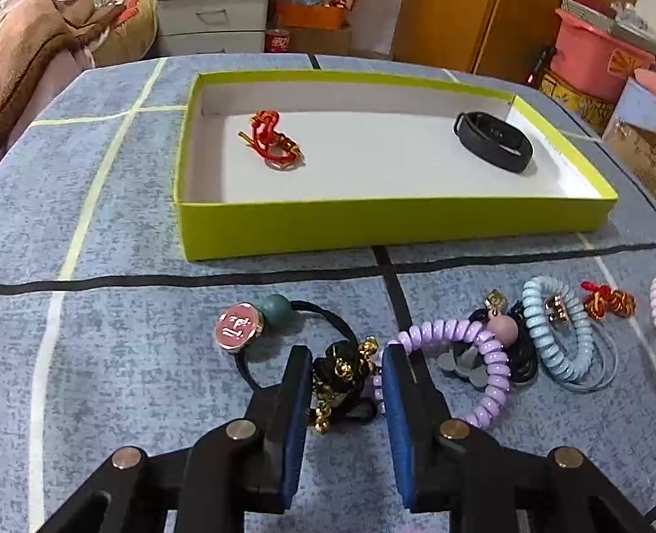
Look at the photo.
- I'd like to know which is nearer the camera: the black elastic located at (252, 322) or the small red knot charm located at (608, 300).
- the black elastic
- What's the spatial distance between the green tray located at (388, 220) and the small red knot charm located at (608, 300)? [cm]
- roughly 14.2 cm
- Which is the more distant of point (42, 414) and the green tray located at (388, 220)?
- the green tray located at (388, 220)
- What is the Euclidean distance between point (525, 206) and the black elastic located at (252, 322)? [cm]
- roughly 15.2 cm
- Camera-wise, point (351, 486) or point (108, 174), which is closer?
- point (351, 486)
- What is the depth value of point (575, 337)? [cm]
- roughly 16.8 cm
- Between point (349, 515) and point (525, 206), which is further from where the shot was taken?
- point (525, 206)
